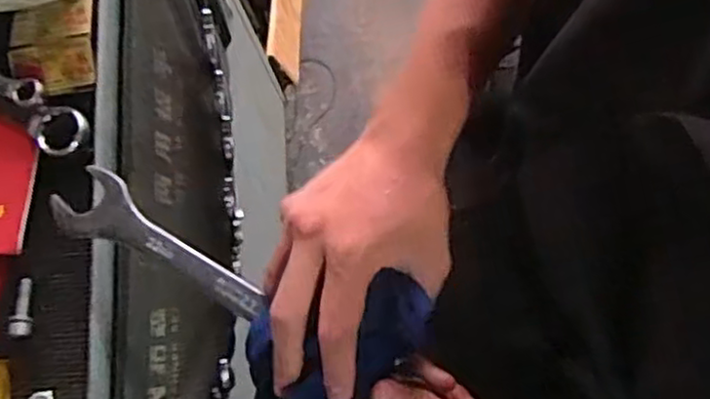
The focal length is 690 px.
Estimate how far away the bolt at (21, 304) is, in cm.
44.4
